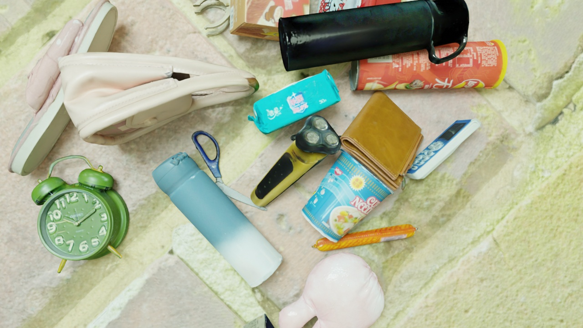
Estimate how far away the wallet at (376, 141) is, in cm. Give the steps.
Edge pixels: (355, 116), (412, 163)
True size across the view ≈ 10.5 cm
Apparent size = √((412 - 355)² + (163 - 116)²) = 74 px
Focal length ≈ 420 px
Depth = focal length · true size / apparent size = 420 · 10.5 / 74 = 59.6 cm
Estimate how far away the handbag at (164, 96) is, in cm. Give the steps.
Edge pixels: (61, 88), (257, 88)
True size across the view ≈ 25.9 cm
Apparent size = 257 - 61 = 196 px
Depth = focal length · true size / apparent size = 420 · 25.9 / 196 = 55.5 cm
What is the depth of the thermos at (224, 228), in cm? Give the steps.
Edge pixels: (164, 160), (270, 276)
True size across the view ≈ 22.6 cm
Apparent size = √((270 - 164)² + (276 - 160)²) = 157 px
Depth = focal length · true size / apparent size = 420 · 22.6 / 157 = 60.5 cm
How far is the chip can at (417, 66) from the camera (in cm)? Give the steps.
Edge pixels: (351, 67), (507, 64)
True size across the view ≈ 23.0 cm
Apparent size = √((507 - 351)² + (67 - 64)²) = 156 px
Depth = focal length · true size / apparent size = 420 · 23.0 / 156 = 61.9 cm
